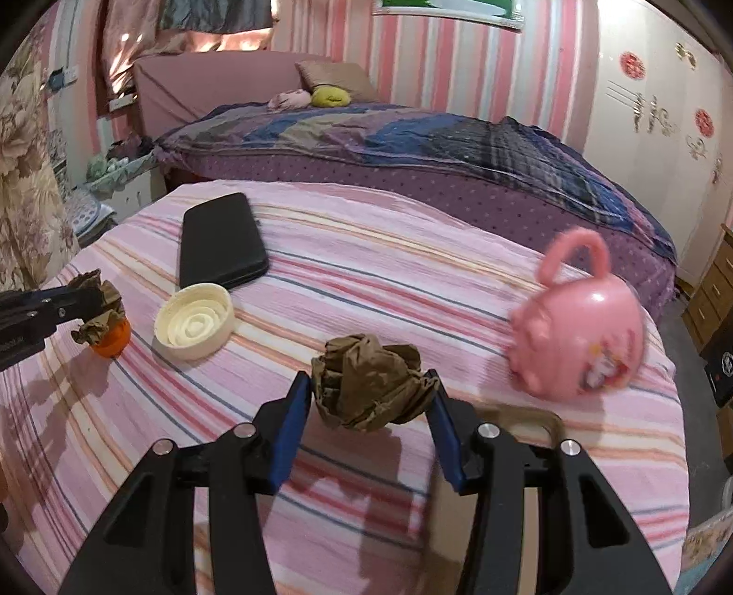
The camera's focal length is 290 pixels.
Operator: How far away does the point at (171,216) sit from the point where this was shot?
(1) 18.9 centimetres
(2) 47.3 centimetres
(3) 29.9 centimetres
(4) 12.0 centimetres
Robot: (3)
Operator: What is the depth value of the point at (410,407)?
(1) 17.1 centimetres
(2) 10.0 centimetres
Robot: (2)
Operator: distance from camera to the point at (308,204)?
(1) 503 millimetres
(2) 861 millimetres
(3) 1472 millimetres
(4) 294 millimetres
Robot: (4)
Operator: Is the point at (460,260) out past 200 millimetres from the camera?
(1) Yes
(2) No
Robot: (1)
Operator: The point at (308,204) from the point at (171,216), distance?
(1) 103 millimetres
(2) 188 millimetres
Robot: (2)
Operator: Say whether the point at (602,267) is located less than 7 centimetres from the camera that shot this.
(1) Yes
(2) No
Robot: (2)
